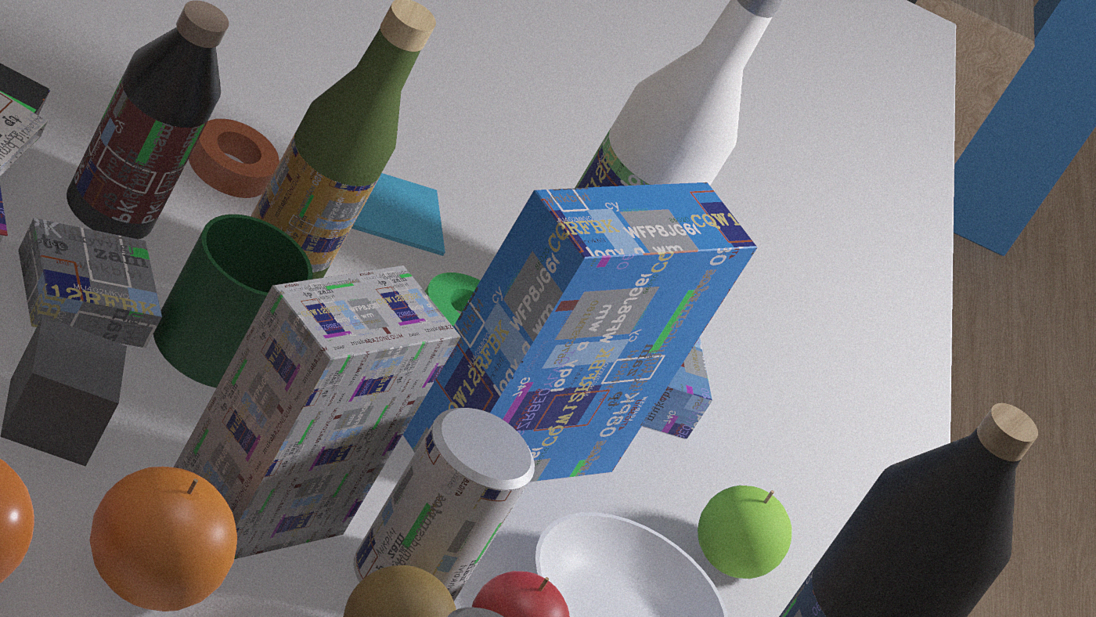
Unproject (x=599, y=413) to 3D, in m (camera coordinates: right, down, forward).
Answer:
(0.033, 0.066, 2.189)

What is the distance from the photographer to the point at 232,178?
7.487ft

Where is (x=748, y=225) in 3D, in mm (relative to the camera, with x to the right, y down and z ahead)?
(149, -61, 2557)

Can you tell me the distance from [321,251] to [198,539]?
32.1cm

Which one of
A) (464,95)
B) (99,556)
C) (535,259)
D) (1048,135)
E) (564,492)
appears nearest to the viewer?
(99,556)

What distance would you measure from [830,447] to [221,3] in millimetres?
536

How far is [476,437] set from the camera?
201.0 cm

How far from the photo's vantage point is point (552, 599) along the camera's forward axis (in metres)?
2.04

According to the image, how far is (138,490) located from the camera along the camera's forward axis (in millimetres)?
1925

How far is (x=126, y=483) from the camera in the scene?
1.93 metres

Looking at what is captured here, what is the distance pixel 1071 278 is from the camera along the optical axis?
462.7 centimetres

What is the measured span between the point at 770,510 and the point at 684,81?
0.28 meters

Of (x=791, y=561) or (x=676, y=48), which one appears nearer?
(x=791, y=561)

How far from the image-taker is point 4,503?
1.86 metres

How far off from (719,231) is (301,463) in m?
0.32

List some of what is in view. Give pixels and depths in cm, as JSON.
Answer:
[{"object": "mug", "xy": [225, 293], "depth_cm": 209.2}]

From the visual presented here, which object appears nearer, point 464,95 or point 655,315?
point 655,315

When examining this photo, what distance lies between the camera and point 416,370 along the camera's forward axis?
78.32 inches
